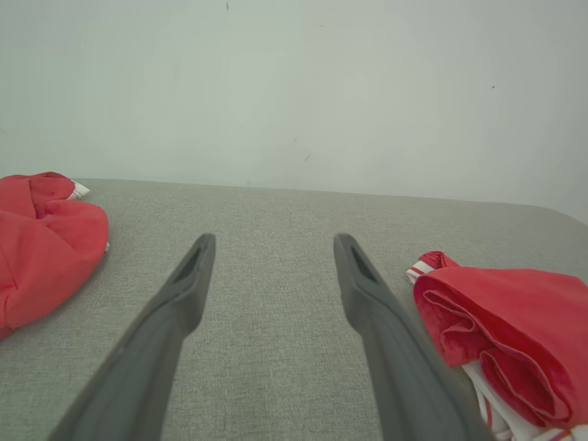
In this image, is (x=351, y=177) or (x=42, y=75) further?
(x=351, y=177)

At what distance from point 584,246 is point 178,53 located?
694mm

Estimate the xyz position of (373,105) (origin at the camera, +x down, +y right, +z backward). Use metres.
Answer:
(-0.231, 0.158, -0.609)

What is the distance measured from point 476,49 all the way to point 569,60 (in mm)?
245

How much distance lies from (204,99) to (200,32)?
10.7 cm

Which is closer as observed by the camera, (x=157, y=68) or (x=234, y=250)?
(x=234, y=250)

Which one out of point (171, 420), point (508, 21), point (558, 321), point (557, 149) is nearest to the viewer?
point (171, 420)

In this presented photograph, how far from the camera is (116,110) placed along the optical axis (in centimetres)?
50.5

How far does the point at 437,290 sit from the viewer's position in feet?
0.82

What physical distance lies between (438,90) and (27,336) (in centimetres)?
73.4

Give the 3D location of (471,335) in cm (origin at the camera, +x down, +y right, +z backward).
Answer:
(8.3, 12.7, -22.5)

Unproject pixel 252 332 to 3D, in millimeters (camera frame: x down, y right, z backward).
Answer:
(84, -32, -224)

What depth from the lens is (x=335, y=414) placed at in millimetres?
192

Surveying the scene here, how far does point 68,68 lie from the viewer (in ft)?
1.49

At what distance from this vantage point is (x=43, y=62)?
44.1cm

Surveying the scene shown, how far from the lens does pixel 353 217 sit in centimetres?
40.0

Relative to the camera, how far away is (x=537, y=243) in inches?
16.75

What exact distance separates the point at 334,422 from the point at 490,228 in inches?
14.83

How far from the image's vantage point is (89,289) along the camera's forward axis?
0.23m

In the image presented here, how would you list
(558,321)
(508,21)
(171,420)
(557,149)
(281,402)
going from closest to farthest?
(171,420) → (281,402) → (558,321) → (508,21) → (557,149)

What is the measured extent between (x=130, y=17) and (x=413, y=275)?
1.800 feet

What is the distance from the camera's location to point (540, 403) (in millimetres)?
185

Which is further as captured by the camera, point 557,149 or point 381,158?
point 557,149
